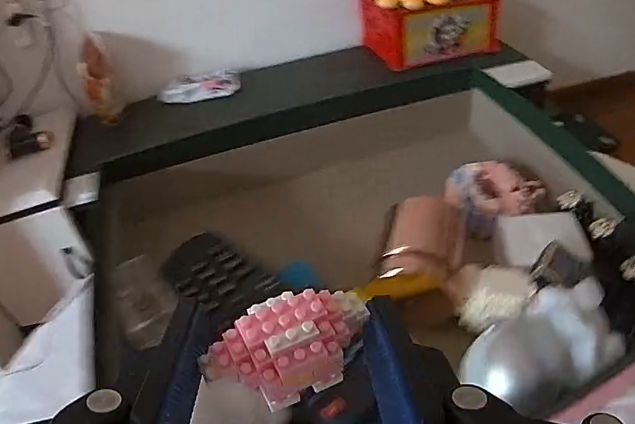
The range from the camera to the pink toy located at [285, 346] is 106 mm.
